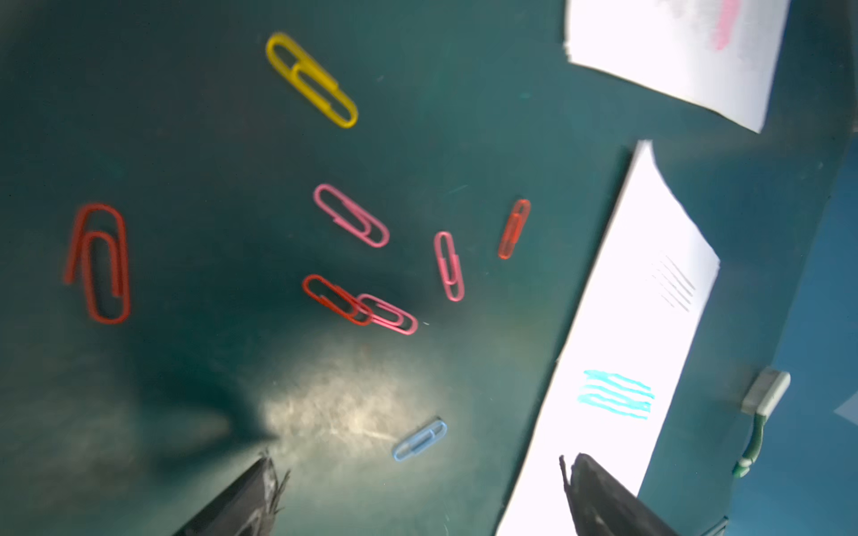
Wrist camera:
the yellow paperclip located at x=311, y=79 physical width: 10mm
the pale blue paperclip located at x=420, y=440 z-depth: 143mm
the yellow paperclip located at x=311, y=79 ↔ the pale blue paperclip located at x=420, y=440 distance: 141mm
